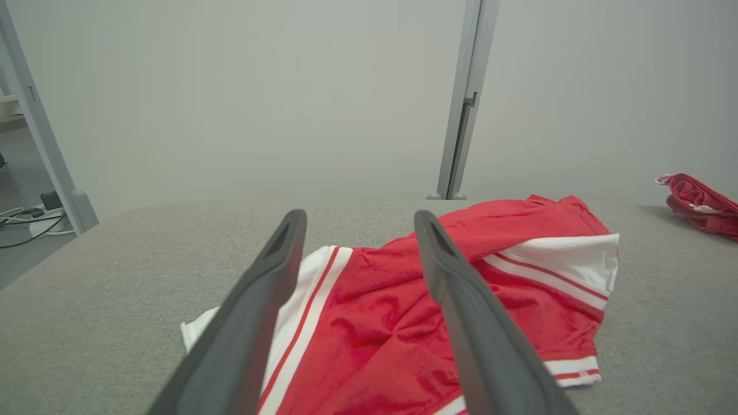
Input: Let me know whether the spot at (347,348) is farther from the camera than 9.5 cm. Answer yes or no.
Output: yes
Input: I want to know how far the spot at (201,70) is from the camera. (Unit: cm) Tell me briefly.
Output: About 59.8 cm.
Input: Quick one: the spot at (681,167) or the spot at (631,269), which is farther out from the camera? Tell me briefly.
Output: The spot at (681,167) is deeper.
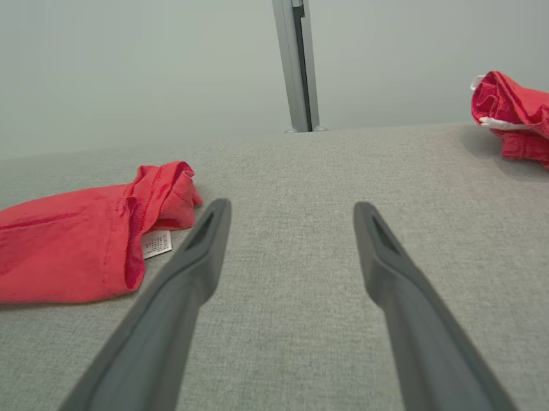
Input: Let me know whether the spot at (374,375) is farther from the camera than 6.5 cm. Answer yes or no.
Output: yes
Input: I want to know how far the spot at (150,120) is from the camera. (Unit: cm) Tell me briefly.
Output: About 76.0 cm.
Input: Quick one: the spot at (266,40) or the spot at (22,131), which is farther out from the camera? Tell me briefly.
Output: The spot at (22,131) is deeper.
